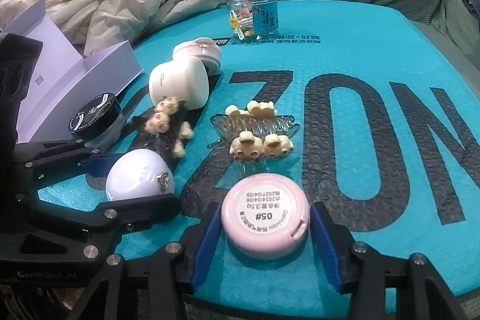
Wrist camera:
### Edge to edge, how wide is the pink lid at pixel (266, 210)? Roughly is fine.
Close to 42 millimetres.

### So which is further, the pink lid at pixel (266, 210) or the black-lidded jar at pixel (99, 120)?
The black-lidded jar, by depth.

